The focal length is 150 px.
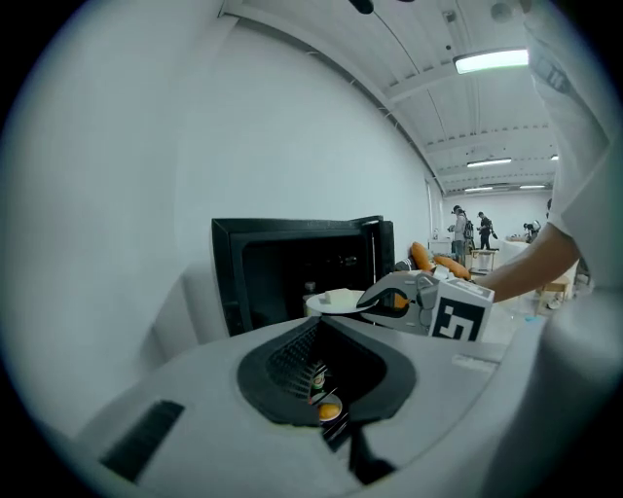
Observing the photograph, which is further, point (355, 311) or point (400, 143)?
point (400, 143)

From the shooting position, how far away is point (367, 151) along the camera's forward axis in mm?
1206

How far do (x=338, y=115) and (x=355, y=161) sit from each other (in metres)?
0.442

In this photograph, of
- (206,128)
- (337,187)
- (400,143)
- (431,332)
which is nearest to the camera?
(431,332)

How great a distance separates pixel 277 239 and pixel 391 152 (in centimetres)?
211.6

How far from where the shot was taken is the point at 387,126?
159.7 cm

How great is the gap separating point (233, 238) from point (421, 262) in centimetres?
214.6

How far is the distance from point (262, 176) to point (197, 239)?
40.0 cm

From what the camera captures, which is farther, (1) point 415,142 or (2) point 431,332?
(1) point 415,142

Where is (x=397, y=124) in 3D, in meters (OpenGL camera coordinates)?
(1.381, 2.006, -1.780)

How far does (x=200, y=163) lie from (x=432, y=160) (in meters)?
4.587

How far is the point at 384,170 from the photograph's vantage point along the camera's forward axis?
138.8 cm

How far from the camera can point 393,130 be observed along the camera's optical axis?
172.0cm

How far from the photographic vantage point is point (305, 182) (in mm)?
790

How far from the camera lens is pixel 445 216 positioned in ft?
14.052

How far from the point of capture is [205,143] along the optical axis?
0.457m

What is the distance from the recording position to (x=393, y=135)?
169.2 cm

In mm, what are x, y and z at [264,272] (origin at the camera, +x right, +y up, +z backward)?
(-176, -92, -513)

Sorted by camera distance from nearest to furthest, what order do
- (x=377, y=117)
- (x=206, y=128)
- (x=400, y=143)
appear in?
(x=206, y=128) < (x=377, y=117) < (x=400, y=143)

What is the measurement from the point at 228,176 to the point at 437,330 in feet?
2.495

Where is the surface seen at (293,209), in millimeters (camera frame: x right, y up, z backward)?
(-101, 198, -745)

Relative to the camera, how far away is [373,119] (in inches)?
52.93

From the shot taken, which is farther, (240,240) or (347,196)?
(347,196)
